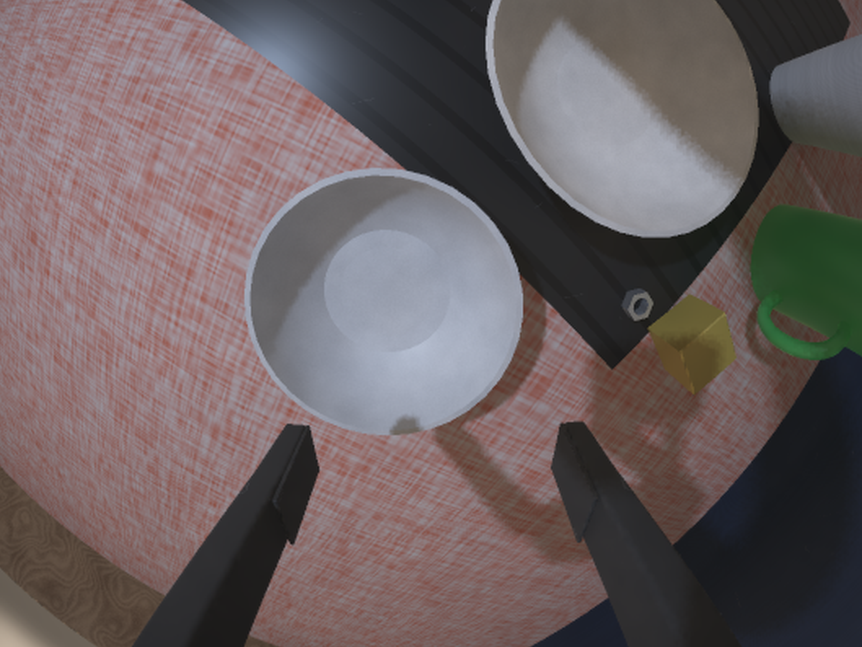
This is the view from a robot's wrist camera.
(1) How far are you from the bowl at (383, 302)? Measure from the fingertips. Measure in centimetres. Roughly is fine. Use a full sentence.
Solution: From the end effector fingertips to the bowl at (383, 302) it is 10 cm.
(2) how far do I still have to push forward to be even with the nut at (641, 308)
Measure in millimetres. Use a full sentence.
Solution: For the fingertips to be even with the nut at (641, 308), the arm must advance 97 mm.
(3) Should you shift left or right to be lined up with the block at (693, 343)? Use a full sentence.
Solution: The block at (693, 343) is positioned to the gripper's right.
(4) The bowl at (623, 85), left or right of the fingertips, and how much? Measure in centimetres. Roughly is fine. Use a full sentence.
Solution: Seen from the wrist camera, the bowl at (623, 85) is offset from the fingertips by 10 cm to the right.
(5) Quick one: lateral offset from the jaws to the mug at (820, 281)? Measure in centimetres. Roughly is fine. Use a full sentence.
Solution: Seen from the wrist camera, the mug at (820, 281) is offset from the fingertips by 22 cm to the right.
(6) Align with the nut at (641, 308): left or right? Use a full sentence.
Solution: The side of the gripper that the nut at (641, 308) is on is the right.
